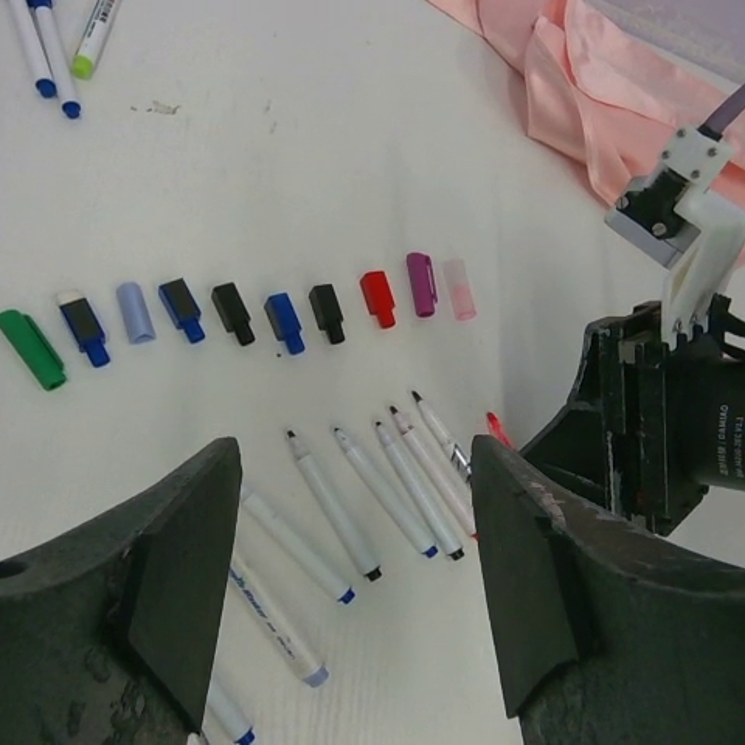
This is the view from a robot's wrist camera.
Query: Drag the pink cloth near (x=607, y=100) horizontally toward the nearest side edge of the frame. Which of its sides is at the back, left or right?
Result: Left
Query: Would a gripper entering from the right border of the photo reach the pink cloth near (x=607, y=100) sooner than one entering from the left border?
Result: Yes
